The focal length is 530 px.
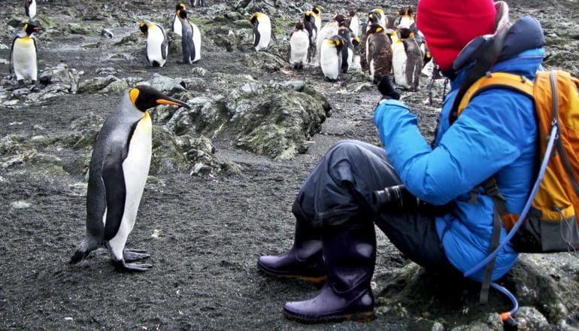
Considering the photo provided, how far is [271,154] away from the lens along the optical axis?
5.93 metres

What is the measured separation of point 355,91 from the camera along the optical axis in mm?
10180

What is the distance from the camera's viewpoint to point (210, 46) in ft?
49.6

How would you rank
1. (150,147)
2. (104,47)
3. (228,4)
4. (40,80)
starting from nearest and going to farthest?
(150,147), (40,80), (104,47), (228,4)

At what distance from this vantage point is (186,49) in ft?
41.6

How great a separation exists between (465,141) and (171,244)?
2323 mm

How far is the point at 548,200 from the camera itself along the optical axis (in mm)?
1904

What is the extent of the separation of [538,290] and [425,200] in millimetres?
828

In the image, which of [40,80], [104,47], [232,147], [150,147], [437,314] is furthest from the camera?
[104,47]

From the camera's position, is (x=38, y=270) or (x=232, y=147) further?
(x=232, y=147)

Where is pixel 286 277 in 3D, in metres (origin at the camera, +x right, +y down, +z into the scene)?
(-0.02, 0.61, 2.89)

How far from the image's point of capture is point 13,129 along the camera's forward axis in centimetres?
701

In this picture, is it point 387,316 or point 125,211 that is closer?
point 387,316

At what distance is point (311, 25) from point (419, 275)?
15268 millimetres

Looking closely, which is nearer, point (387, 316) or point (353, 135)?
point (387, 316)

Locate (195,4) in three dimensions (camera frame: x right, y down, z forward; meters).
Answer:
(-4.69, -8.02, 26.52)

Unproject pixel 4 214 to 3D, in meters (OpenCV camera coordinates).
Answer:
(-2.18, 0.38, 4.09)

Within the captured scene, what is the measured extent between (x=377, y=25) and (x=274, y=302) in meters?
10.7

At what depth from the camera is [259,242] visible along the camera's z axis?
11.7 feet

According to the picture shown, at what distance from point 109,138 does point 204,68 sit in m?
8.98

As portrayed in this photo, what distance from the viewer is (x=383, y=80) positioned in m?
2.16

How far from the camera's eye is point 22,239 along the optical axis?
3648mm

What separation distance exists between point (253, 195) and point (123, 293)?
1880 mm
